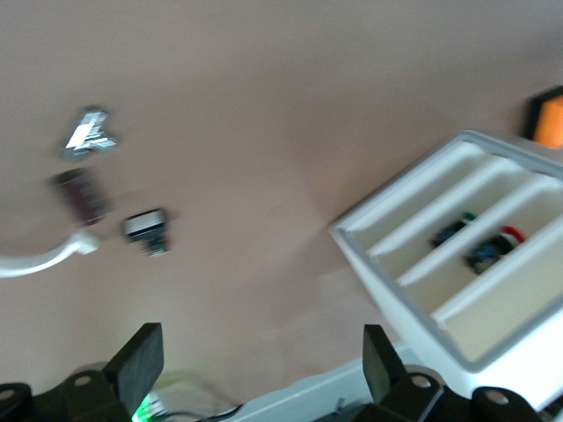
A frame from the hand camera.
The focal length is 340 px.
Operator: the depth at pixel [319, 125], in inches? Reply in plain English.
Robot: From the lens, pixel [319, 125] is about 18.3 in away.
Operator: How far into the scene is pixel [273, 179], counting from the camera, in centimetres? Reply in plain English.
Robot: The distance from the camera to pixel [273, 179] is 48.4 cm.
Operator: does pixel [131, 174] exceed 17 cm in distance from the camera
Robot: yep
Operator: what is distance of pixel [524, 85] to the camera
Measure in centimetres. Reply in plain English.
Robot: From the lens, pixel [524, 85] is about 56.5 cm away.
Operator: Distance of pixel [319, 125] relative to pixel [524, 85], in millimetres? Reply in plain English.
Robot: Pixel [524, 85] and pixel [319, 125] are 379 mm apart.
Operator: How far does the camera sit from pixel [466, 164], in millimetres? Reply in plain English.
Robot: The estimated depth of pixel [466, 164] from the camera is 573 mm.
